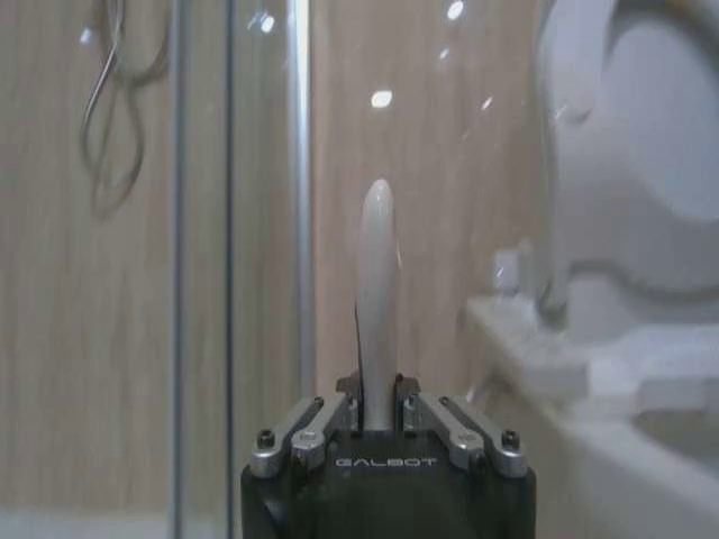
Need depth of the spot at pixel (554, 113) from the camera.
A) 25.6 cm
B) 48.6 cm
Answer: B)
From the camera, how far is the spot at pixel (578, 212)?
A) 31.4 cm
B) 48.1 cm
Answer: B)
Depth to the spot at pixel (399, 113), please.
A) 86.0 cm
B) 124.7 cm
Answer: A)
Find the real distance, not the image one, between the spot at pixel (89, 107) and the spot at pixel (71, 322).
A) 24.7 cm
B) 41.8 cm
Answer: B)
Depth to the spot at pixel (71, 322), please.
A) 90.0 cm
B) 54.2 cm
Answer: A)
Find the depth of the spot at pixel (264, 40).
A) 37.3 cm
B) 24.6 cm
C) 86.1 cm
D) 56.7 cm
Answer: C)
